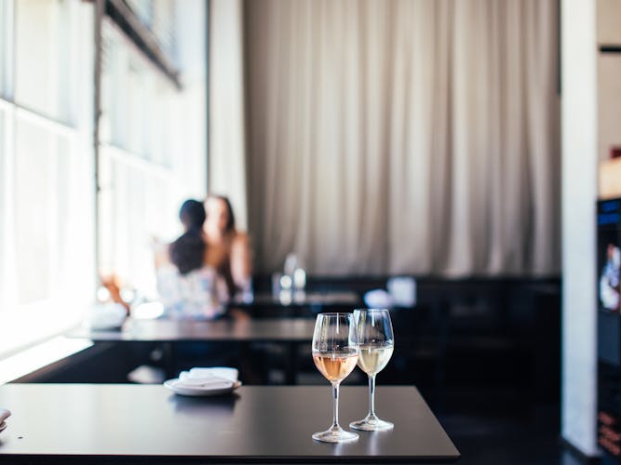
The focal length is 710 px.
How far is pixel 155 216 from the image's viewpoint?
521cm

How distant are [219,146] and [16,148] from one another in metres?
3.39

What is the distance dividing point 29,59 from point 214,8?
3.48m

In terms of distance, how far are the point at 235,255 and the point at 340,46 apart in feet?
7.82

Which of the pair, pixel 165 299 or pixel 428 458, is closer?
pixel 428 458

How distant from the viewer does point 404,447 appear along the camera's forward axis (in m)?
1.28

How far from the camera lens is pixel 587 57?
3761 millimetres

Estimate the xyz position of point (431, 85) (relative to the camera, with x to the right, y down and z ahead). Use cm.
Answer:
(109, -133, 639)

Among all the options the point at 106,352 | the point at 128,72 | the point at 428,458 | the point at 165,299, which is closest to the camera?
the point at 428,458

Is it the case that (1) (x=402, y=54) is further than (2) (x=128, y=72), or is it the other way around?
(1) (x=402, y=54)

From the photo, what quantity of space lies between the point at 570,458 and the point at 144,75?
3.64 m

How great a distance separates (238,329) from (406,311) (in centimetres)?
187

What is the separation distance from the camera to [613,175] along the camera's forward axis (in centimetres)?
348

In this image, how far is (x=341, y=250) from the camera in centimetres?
641

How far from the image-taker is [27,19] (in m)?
2.99

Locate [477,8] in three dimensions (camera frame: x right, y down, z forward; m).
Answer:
(1.50, -2.01, 6.38)

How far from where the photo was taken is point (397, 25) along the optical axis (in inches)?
253

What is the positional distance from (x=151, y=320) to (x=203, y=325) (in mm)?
313

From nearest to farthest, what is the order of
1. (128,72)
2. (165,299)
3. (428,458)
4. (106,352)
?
(428,458), (106,352), (165,299), (128,72)

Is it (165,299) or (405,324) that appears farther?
(405,324)

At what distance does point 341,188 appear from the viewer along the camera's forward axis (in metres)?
6.43

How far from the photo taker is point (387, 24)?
643cm

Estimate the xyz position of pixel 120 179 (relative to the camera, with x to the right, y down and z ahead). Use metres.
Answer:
(-1.17, -0.32, 4.34)
